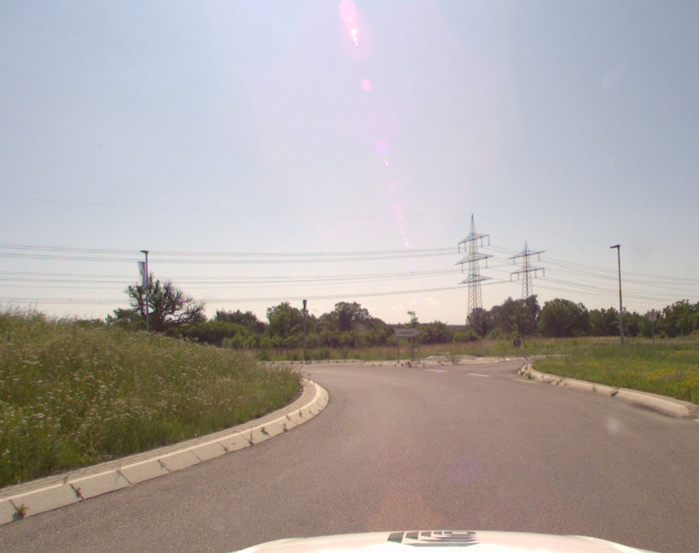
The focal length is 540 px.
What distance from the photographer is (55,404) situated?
751 centimetres

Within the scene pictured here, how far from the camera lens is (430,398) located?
39.2ft

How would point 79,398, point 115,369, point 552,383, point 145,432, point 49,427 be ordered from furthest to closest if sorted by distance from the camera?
point 552,383 > point 115,369 > point 79,398 > point 145,432 > point 49,427

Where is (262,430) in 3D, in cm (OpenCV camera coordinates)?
(-120, 223, 796)

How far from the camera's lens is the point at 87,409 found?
24.5ft

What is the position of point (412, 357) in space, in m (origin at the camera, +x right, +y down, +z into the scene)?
(3.54, 4.25, 28.45)

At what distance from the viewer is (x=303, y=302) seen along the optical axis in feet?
107

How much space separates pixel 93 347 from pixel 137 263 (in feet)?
78.7

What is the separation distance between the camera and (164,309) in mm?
65136

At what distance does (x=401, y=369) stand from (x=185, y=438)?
15.1 metres

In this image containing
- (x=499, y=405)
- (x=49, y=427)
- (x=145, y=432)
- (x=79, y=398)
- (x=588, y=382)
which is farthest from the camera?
(x=588, y=382)

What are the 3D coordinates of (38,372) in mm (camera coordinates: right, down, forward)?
(-4337, 1388, 8325)

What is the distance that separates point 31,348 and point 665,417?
1091 cm

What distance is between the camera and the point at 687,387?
9.83m

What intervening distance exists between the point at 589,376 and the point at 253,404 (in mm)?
9185

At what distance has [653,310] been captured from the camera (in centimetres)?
3628

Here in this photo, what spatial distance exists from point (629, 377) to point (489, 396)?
3.69m

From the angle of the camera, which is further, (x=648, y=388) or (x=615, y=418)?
(x=648, y=388)

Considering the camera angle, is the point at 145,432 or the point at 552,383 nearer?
the point at 145,432

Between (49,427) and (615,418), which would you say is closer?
(49,427)

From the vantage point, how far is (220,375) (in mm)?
11777

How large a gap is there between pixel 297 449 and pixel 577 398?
6.95 meters

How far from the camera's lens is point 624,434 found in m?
7.07
